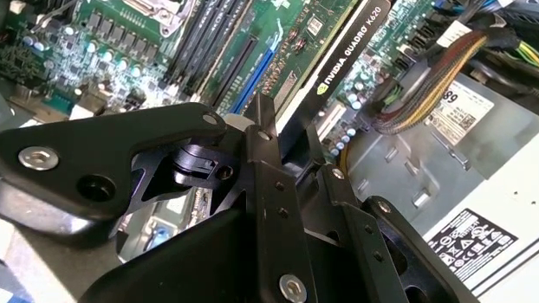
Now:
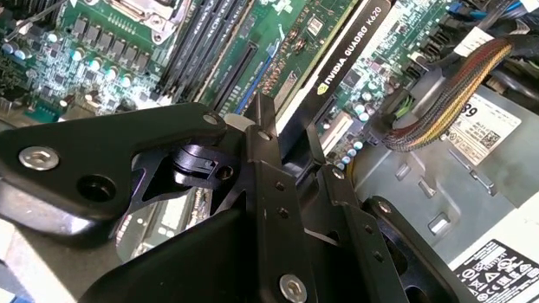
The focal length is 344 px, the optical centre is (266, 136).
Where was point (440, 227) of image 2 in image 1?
[422, 201]
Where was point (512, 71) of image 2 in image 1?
[493, 62]
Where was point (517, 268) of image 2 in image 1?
[489, 236]
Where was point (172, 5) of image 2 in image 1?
[179, 1]
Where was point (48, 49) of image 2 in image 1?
[65, 42]
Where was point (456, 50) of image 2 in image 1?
[438, 42]
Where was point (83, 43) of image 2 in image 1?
[97, 36]
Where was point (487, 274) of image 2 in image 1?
[462, 241]
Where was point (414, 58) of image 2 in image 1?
[402, 50]
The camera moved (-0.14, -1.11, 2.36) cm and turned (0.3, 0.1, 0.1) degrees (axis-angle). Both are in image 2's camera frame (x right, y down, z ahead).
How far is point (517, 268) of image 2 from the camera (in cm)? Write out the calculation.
Same point in image 1: (489, 236)
Lens distortion: small
With the camera's turn undone = (489, 236) rotated by (-0.3, -0.1, -0.1) degrees = (489, 237)
Disparity in y = 237 - 268 = -31 px
Pixels from centre = 237 - 136 = 101 px
Depth = (focal length · move down - pixels from centre · move ahead) / disparity = (344 · (-1.11) - 101 · 2.36) / (-31) = (-381.84 - 238.36) / (-31) = -620.2 / (-31) = 20.0 cm
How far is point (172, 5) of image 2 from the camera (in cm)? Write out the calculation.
Same point in image 1: (179, 1)
Lens distortion: small
With the camera's turn undone = (179, 1) rotated by (-0.3, -0.1, -0.1) degrees = (178, 3)
Disparity in x = 178 - 172 = 6 px, too small to triangulate
Depth ≈ 25.8 cm
